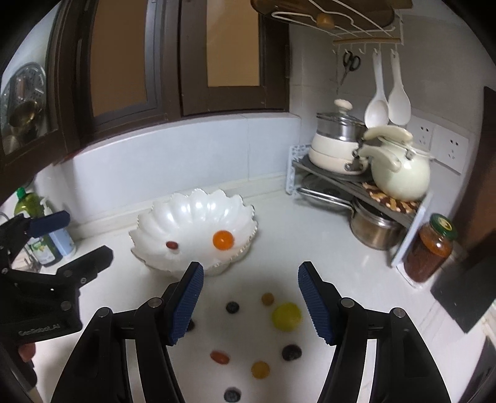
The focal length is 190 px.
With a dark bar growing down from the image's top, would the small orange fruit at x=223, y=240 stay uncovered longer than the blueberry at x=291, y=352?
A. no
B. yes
A
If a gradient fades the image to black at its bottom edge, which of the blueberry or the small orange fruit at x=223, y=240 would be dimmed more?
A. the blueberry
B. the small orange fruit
A
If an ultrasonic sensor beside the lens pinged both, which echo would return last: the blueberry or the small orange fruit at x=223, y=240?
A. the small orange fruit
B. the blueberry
A
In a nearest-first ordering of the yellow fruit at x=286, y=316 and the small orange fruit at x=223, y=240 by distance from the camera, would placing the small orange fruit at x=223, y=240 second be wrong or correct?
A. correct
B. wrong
A
